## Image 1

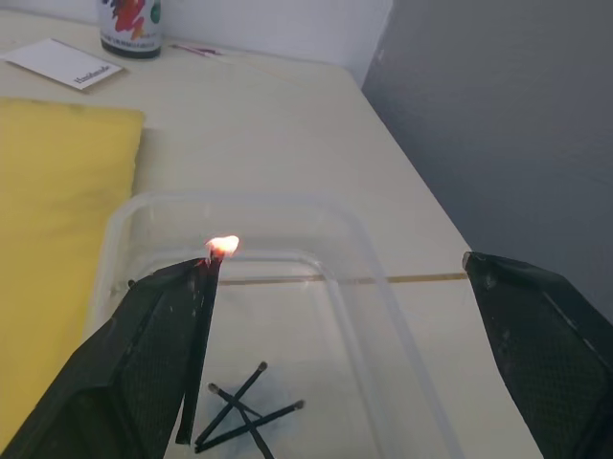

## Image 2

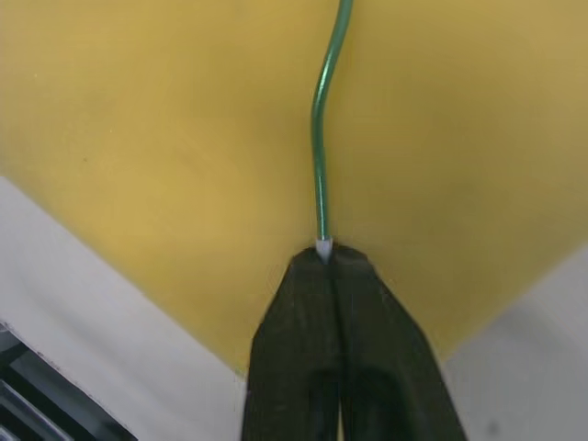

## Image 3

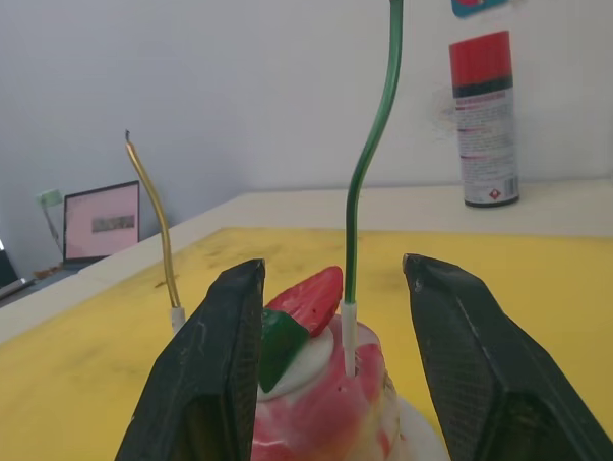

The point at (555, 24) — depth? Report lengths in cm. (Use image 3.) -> ~45.4cm.
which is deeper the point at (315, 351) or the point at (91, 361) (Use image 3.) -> The point at (91, 361).
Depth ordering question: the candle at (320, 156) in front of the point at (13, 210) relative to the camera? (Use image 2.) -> Yes.
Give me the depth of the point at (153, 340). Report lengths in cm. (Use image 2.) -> ~11.7cm.
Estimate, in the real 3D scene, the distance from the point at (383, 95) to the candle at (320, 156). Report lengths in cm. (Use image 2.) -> ~2.1cm.
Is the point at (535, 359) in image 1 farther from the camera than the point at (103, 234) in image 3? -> No.
